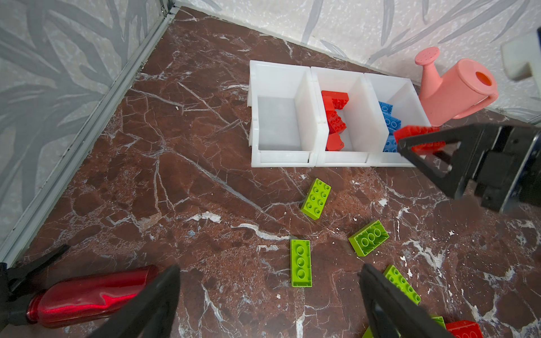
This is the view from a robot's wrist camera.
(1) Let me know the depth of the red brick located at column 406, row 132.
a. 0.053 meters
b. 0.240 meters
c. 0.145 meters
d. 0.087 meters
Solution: b. 0.240 meters
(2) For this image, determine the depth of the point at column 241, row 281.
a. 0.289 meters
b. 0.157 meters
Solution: a. 0.289 meters
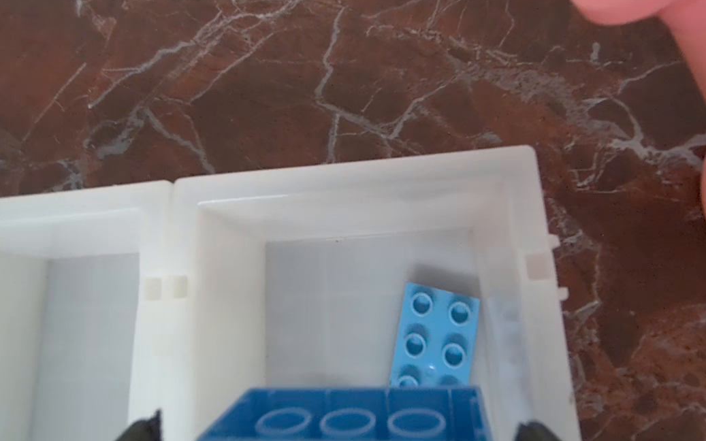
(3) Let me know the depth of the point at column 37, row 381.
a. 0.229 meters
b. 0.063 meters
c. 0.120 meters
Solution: a. 0.229 meters
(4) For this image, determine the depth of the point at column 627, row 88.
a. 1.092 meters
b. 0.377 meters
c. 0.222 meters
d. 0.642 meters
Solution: c. 0.222 meters
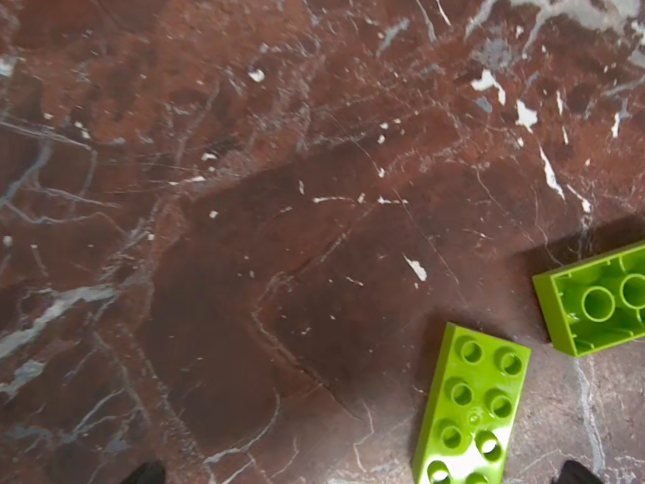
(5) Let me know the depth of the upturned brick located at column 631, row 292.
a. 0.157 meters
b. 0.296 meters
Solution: a. 0.157 meters
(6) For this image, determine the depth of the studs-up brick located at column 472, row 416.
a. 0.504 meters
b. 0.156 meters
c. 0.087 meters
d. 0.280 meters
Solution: b. 0.156 meters
